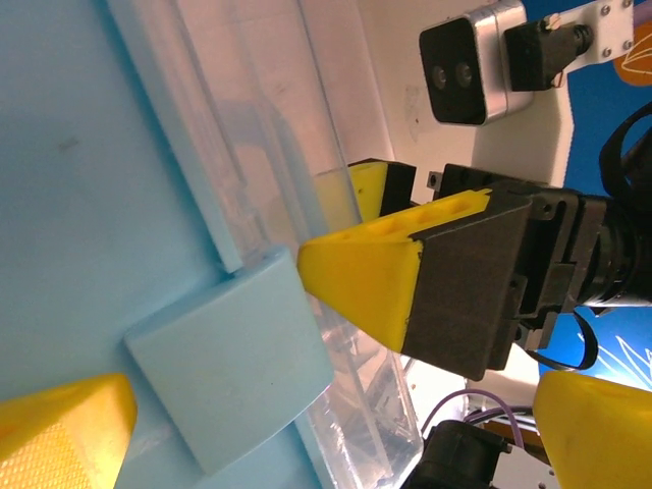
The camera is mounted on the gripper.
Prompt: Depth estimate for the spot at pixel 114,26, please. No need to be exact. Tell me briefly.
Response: Its depth is about 102 mm.

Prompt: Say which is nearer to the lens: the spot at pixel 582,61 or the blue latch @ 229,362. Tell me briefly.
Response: The blue latch @ 229,362, by the look of it.

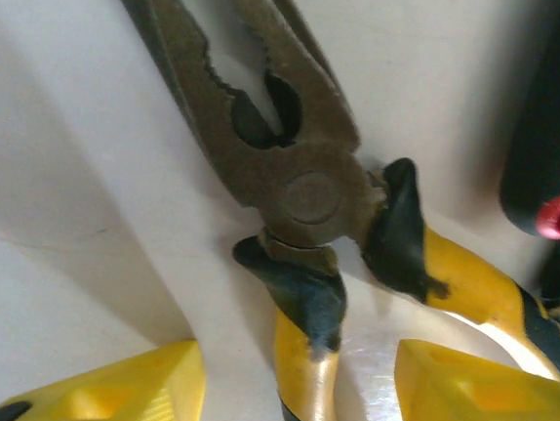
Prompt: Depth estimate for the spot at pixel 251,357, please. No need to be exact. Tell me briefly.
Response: Its depth is about 89 mm.

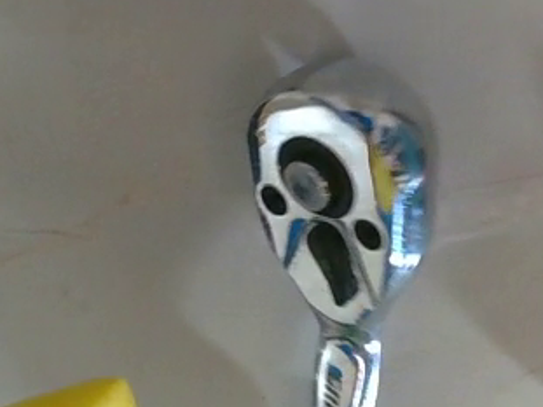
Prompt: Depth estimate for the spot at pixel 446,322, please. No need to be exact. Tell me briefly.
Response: Its depth is about 132 mm.

